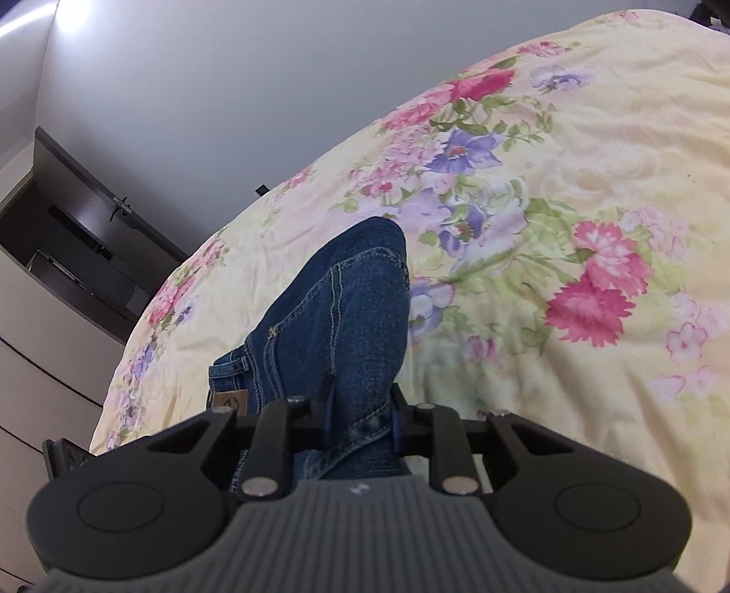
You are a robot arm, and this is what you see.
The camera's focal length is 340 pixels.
**Question:** What's the camera's distance to the spot at pixel 572,80?
**Answer:** Estimated at 12.1 inches.

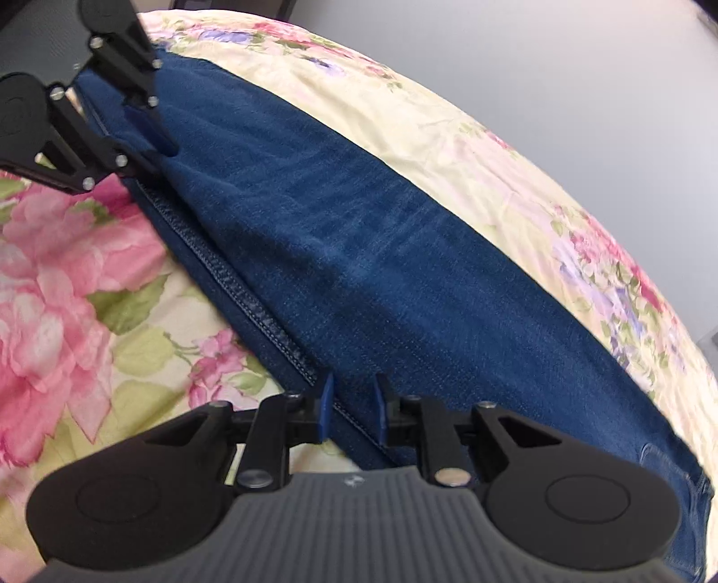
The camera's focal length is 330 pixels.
**Question:** What's the camera's distance to the spot at pixel 390,176?
**Answer:** Estimated at 11.0 inches.

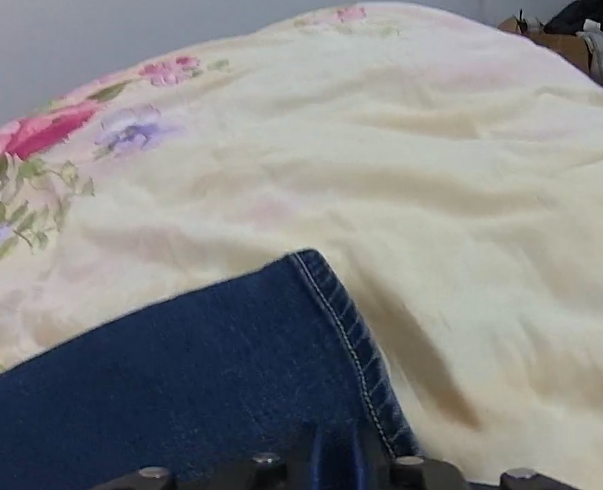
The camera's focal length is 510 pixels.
**Question:** What's the camera's distance to the spot at pixel 347,353?
**Answer:** Estimated at 7.1 inches.

